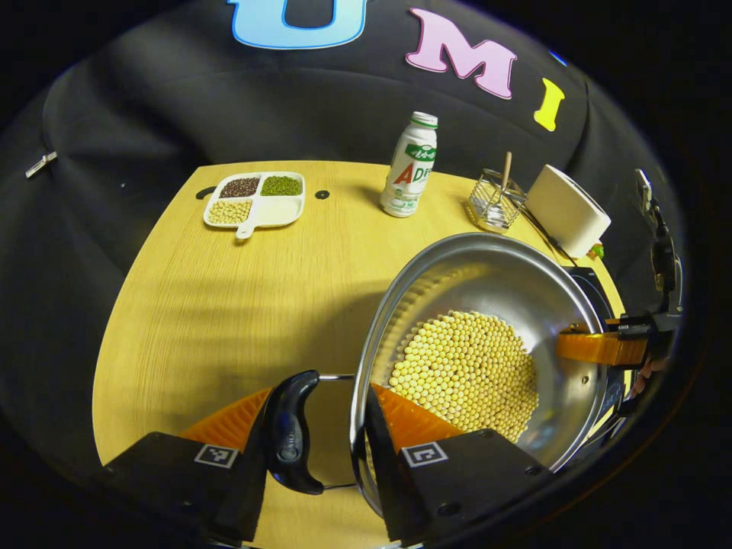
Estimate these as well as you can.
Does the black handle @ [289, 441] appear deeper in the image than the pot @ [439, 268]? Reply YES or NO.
NO
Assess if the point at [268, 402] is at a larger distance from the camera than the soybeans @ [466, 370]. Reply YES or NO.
NO
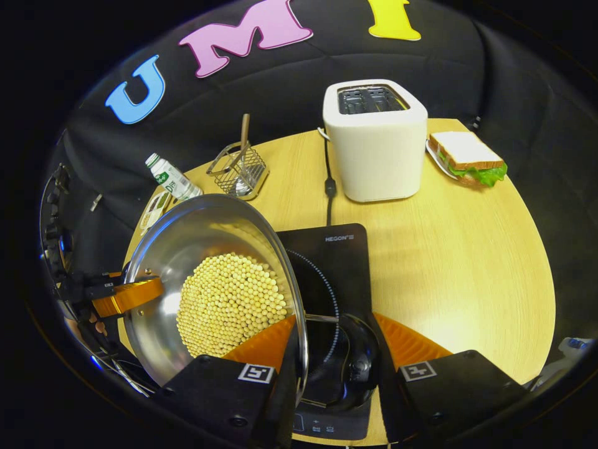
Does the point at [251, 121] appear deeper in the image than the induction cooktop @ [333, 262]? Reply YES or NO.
YES
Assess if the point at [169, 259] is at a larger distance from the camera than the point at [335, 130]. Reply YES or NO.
YES
